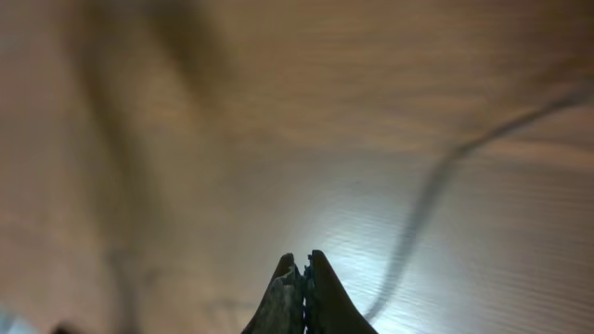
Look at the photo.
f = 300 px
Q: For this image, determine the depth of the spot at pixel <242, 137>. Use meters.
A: 0.325
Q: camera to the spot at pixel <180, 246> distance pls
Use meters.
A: 0.379
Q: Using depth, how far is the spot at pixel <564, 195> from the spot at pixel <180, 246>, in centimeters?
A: 38.3
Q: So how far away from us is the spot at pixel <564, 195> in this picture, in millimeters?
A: 209
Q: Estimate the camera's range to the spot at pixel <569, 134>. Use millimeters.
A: 205
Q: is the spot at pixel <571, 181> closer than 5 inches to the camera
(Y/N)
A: N
